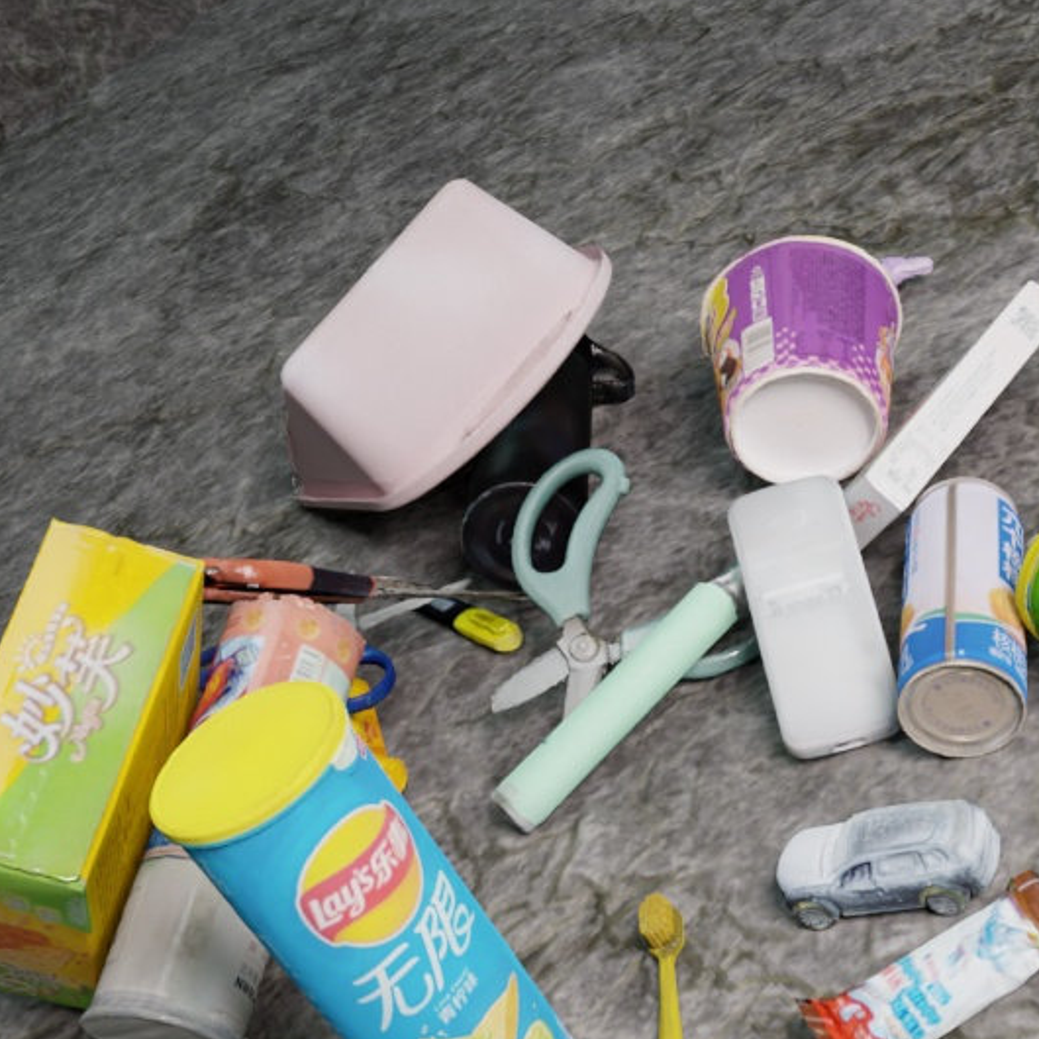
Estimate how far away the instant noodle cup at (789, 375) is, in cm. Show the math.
Opposite edges: (801, 236), (801, 480)
Actual span parallel to the image plane ≈ 13.1 cm
Apparent span = 480 - 236 = 244 px
Focal length ≈ 1800 px
Distance = focal length · actual span / apparent span = 1800 · 13.1 / 244 = 96.6 cm
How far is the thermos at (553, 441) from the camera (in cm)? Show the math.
Opposite edges: (590, 337), (489, 580)
Actual span parallel to the image plane ≈ 15.5 cm
Apparent span = √((590 - 489)² + (580 - 337)²) = 263 px
Distance = focal length · actual span / apparent span = 1800 · 15.5 / 263 = 106.1 cm
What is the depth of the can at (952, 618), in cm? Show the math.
Opposite edges: (961, 477), (961, 758)
Actual span parallel to the image plane ≈ 12.3 cm
Apparent span = 758 - 477 = 281 px
Distance = focal length · actual span / apparent span = 1800 · 12.3 / 281 = 78.8 cm
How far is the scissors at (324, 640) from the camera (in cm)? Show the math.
Opposite edges: (202, 573), (465, 593)
Actual span parallel to the image plane ≈ 14.2 cm
Apparent span = √((465 - 202)² + (593 - 573)²) = 264 px
Distance = focal length · actual span / apparent span = 1800 · 14.2 / 264 = 96.8 cm
